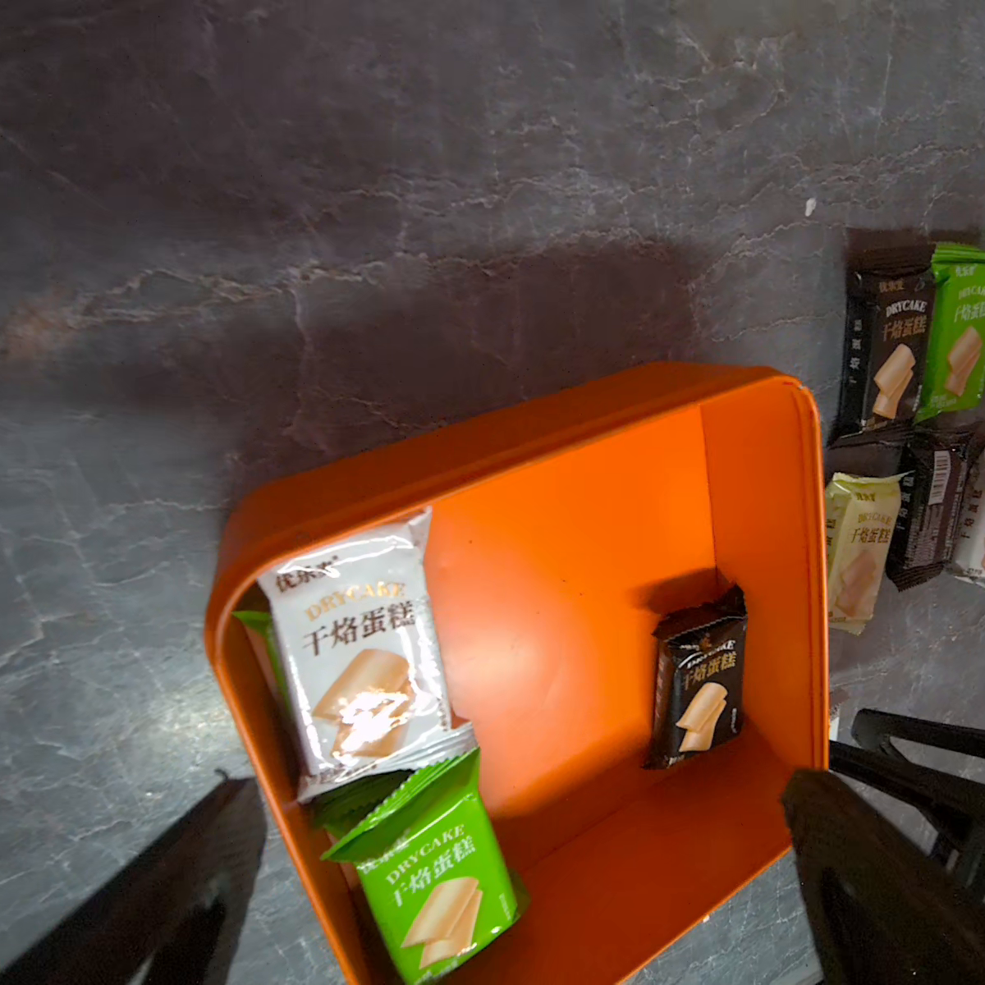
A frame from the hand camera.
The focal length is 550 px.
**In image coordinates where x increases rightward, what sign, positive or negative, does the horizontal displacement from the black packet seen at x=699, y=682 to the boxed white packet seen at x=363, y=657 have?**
negative

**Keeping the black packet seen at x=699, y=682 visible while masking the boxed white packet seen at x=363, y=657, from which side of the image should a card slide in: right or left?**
left

